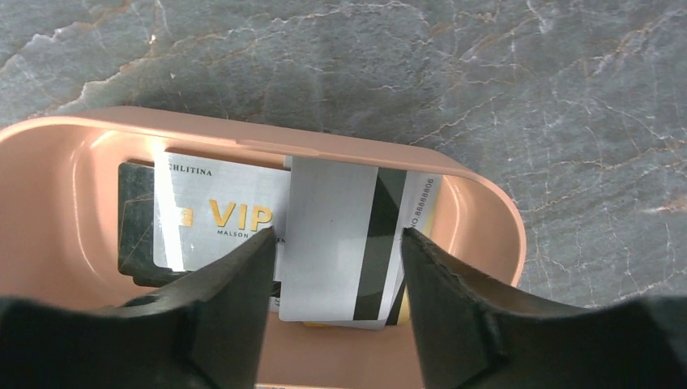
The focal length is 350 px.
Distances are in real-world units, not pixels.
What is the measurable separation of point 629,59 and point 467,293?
145 millimetres

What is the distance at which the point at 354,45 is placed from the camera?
0.461 ft

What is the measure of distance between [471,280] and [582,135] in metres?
0.117

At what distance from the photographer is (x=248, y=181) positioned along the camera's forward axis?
0.479 feet

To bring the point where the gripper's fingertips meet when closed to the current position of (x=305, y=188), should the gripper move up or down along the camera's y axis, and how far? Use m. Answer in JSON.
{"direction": "up", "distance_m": 0.020}

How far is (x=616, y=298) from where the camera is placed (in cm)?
19.6

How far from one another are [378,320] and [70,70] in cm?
17.1

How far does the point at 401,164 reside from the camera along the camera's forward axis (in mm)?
110

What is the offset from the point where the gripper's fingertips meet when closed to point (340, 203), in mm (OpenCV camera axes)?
(1, -14, 1)

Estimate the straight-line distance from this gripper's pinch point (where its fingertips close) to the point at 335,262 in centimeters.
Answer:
1.8

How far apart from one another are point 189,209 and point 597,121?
0.187 meters

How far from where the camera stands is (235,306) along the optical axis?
0.091 m

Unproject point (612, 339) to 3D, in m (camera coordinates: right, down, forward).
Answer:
(0.030, 0.016, 0.038)

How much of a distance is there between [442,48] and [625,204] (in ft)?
0.411

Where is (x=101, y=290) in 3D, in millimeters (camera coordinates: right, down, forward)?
(-110, 43, 159)

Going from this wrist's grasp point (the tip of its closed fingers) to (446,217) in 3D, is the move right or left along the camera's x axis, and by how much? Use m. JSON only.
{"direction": "right", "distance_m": 0.050}

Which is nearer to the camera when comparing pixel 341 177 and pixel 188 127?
pixel 188 127

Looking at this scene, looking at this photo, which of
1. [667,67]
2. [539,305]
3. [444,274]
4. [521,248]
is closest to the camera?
[539,305]

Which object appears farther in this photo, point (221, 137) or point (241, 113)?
point (241, 113)

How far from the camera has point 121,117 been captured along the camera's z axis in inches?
4.38

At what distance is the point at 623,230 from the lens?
181mm

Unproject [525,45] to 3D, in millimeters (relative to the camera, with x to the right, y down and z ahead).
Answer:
(77, -63, 146)

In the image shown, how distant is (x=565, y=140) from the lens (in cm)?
16.1

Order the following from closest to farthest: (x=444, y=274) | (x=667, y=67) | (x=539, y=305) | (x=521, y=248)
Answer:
(x=539, y=305)
(x=444, y=274)
(x=521, y=248)
(x=667, y=67)

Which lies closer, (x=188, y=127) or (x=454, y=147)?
(x=188, y=127)

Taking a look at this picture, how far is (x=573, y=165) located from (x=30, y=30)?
0.235 m

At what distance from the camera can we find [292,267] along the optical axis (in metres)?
0.160
